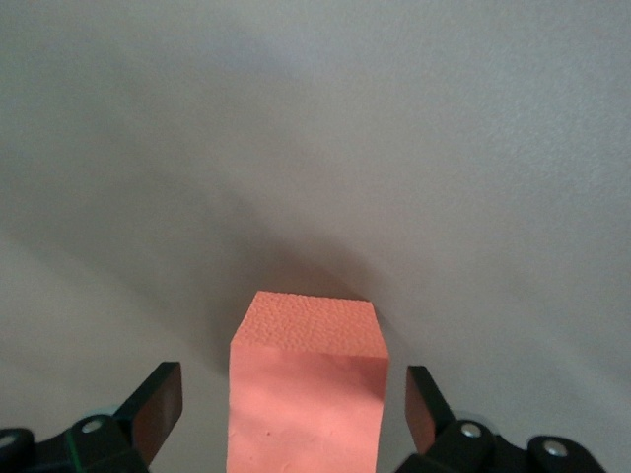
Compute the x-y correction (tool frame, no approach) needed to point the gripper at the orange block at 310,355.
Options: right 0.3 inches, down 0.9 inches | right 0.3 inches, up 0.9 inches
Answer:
right 0.3 inches, up 0.9 inches
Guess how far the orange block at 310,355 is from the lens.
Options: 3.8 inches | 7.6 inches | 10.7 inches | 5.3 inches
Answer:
5.3 inches
